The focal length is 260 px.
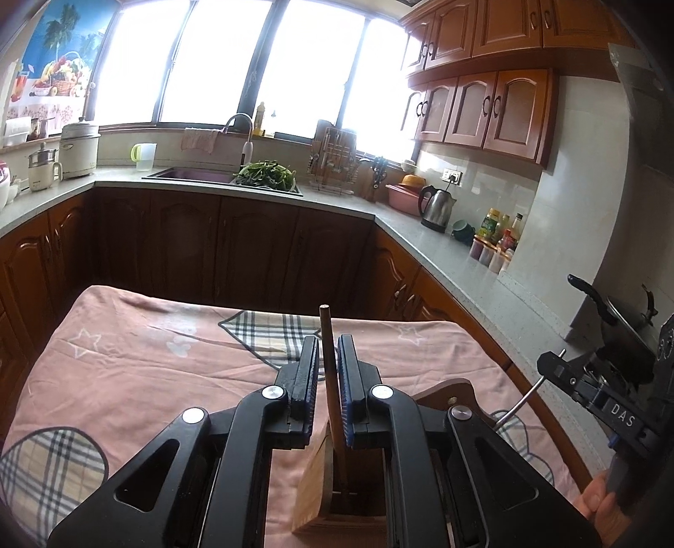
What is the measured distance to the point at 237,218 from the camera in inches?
43.04

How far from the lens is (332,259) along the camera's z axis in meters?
1.275

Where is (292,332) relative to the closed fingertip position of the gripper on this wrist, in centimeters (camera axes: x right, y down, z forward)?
(-5.1, 5.7, 28.6)

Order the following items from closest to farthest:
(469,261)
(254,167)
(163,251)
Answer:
(469,261) < (163,251) < (254,167)

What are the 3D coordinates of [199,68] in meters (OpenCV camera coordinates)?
(-0.873, -1.455, 1.226)

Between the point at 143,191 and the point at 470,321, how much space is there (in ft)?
4.378

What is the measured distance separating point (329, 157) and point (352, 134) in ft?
0.709

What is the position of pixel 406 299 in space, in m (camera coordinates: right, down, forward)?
(0.289, 0.082, 0.881)

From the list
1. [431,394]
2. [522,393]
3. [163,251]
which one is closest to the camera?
[431,394]

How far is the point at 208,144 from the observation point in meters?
1.335

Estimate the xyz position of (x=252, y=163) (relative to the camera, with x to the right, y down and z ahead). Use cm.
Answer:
(-43.3, -68.2, 142.4)

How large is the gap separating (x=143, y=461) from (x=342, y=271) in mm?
1285

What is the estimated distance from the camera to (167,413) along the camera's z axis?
0.224 m

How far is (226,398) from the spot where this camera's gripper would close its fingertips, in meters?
0.215

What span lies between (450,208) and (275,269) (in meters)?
0.977

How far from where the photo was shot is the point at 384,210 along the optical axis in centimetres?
137.2

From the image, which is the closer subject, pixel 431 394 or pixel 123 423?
pixel 431 394

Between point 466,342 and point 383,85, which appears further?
point 383,85

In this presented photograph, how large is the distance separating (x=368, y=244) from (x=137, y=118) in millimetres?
1859

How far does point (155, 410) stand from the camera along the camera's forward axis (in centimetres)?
22.0

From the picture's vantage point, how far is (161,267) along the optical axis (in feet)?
3.686

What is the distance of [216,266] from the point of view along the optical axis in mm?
1187

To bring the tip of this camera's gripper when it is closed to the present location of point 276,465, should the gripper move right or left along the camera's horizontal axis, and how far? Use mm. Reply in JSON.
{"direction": "left", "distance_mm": 50}

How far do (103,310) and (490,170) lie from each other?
5.291 ft

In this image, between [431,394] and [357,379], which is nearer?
[357,379]

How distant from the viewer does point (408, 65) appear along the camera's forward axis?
118.7 cm

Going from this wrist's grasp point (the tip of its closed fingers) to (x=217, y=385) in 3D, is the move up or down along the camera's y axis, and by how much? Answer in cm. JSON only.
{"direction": "down", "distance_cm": 10.1}
